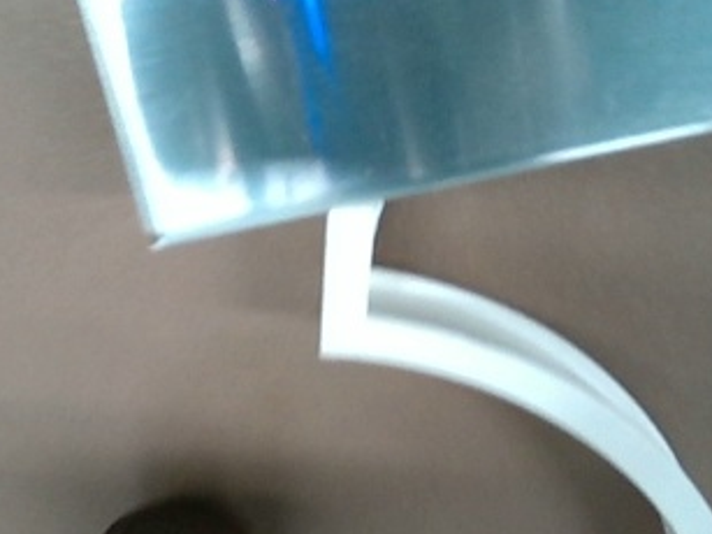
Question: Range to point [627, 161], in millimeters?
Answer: 162 mm.

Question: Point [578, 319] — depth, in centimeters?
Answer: 17.0 cm.

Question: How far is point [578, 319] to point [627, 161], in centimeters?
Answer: 3.0 cm.

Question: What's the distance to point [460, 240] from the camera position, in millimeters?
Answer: 166 mm.

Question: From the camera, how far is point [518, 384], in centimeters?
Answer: 14.7 cm.

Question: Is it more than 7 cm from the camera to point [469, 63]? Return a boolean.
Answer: True

